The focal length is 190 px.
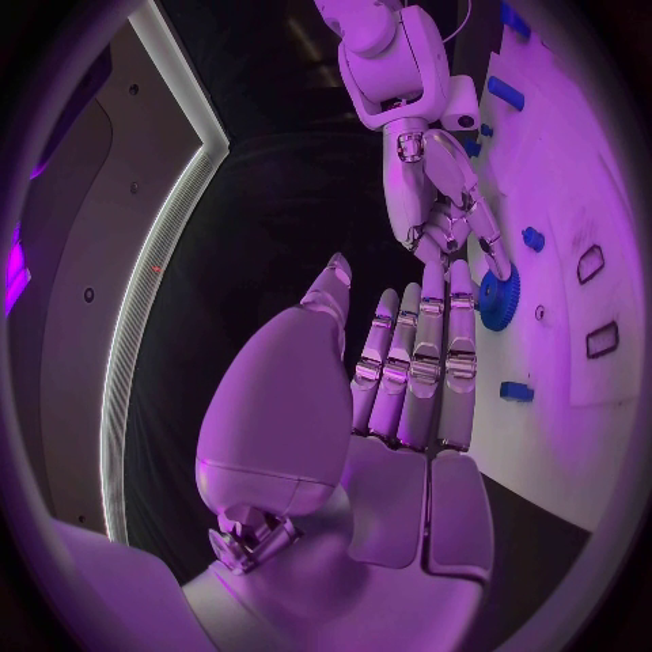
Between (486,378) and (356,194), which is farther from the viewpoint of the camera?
(356,194)

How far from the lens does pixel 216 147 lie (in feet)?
2.93

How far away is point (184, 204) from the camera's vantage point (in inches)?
32.73

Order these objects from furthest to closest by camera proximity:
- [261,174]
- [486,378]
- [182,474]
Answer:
[261,174]
[182,474]
[486,378]

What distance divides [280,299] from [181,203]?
0.91m

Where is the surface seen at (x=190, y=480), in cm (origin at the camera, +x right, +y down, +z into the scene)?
(-65.0, 57.4, 60.4)

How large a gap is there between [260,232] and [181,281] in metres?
0.51

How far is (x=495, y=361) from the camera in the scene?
0.14 m

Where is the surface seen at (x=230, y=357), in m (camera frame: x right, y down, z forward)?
(-0.394, 0.096, 0.670)

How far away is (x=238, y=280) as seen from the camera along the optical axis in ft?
2.37

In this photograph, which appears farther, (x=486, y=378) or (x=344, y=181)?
(x=344, y=181)

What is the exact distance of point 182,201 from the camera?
0.82m

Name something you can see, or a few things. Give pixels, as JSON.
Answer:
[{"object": "gear", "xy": [496, 300]}]

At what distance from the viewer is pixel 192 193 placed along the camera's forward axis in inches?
33.67

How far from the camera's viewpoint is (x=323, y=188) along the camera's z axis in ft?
2.38

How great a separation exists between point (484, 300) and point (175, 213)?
137.6cm

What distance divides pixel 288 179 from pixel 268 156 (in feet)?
0.86

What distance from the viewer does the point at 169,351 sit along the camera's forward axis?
2.395 ft
